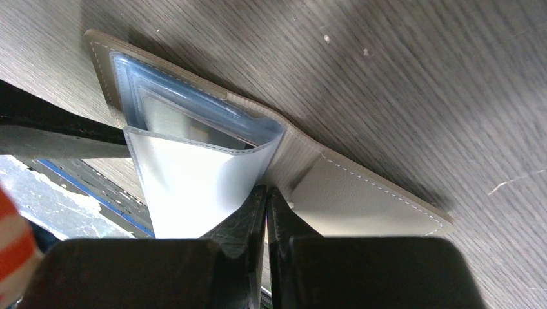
Operator: Tell me how far the end effector's fingertips are from the open card holder at pixel <361, 199>.
[A] 5.1 centimetres
[B] 23.3 centimetres
[C] 49.7 centimetres
[D] 10.9 centimetres
Robot: A
